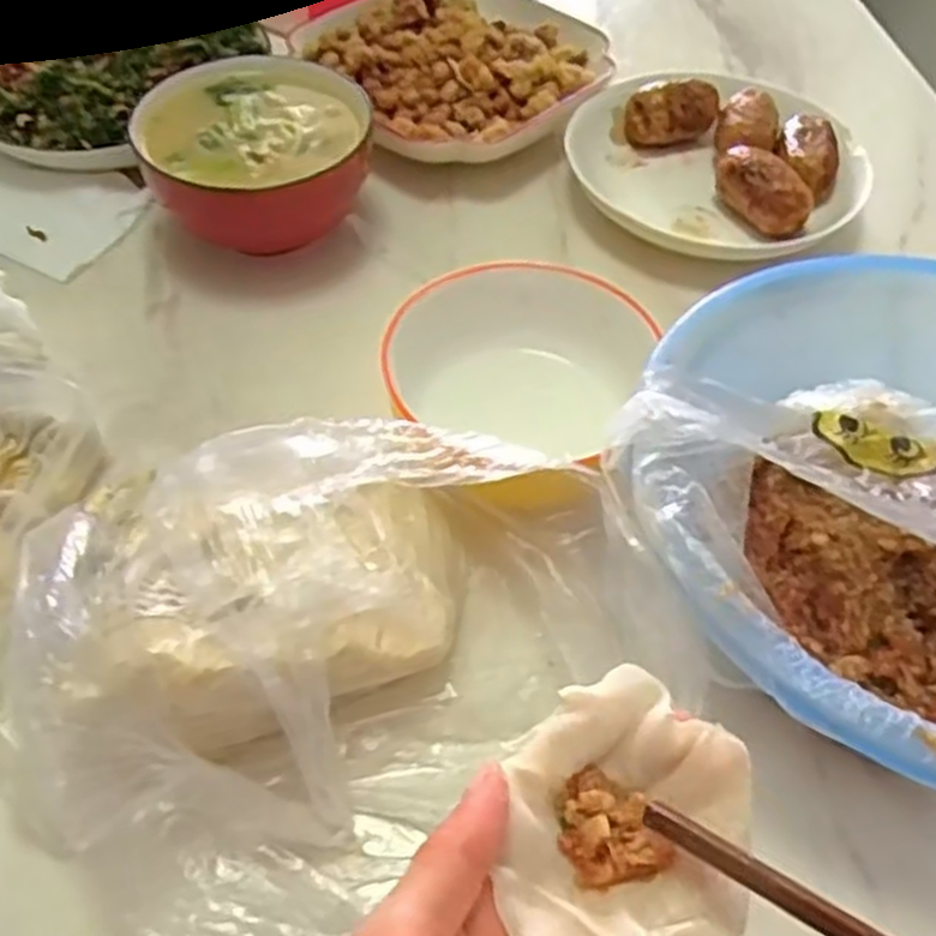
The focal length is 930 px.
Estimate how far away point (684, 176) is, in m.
0.556
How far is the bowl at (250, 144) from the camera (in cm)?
53.2
